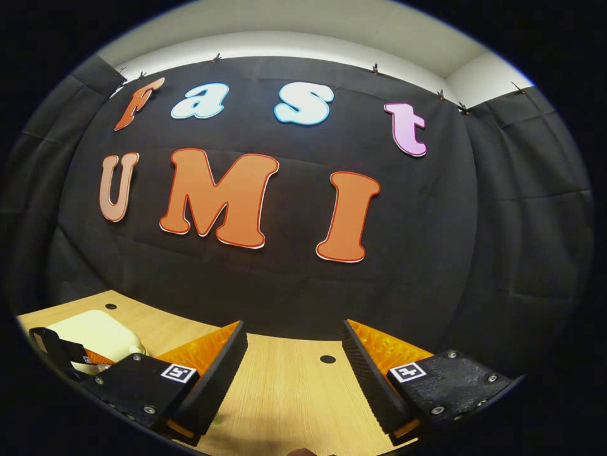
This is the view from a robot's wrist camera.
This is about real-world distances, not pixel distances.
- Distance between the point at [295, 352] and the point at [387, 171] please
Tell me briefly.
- Around 75.6 cm.
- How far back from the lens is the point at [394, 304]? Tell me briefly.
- About 65.9 cm.
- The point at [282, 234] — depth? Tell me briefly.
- 59.6 cm.
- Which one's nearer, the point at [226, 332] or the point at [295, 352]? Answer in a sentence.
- It looks like the point at [226, 332] is nearer.
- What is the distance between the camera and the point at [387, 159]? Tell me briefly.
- Depth: 60.3 cm.
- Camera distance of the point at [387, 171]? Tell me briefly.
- About 60.7 cm.
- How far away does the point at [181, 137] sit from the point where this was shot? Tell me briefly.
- Maybe 54.8 cm.
